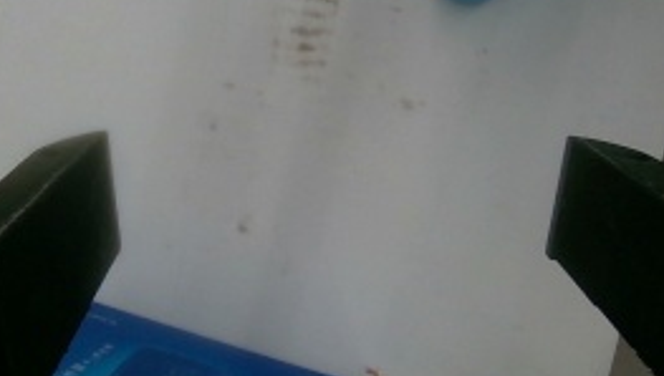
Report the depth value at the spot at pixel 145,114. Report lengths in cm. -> 38.9 cm
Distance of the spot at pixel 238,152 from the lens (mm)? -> 385 mm
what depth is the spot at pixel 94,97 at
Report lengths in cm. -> 39.1 cm
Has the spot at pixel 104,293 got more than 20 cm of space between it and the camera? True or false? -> true
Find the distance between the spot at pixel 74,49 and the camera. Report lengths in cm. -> 38.9 cm
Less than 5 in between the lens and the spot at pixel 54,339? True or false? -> true
